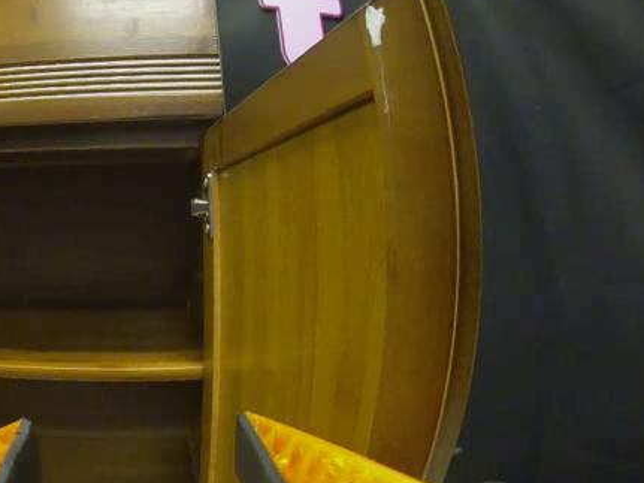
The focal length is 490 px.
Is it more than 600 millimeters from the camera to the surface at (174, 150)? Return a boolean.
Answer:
False
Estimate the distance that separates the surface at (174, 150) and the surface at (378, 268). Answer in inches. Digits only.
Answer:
11.9
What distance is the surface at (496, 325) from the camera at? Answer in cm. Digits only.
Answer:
103.6
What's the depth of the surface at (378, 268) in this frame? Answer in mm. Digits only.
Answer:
176
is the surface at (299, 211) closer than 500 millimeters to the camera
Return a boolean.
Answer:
True
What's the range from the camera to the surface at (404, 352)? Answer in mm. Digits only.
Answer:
160
